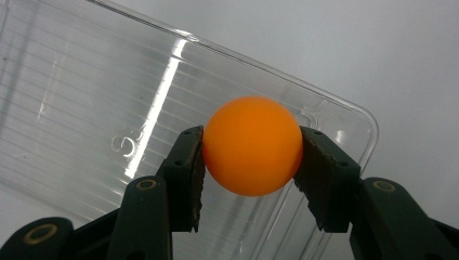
<question>gripper aperture needed for the orange ball, in cm? Tell me briefly.</question>
<answer>It's about 3.3 cm across.</answer>
